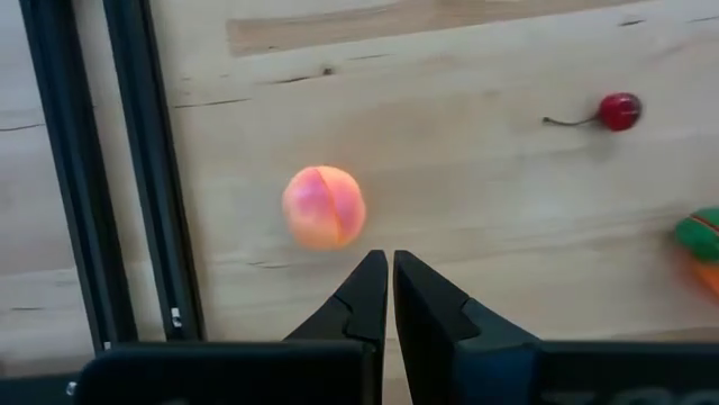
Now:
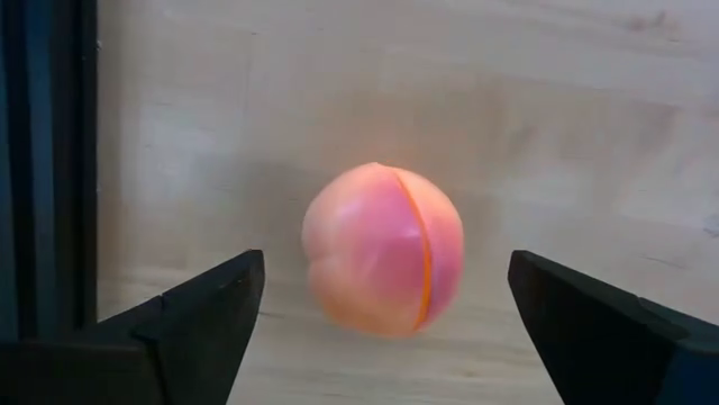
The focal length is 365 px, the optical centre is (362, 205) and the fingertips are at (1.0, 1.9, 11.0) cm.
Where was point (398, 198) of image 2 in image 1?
[317, 181]
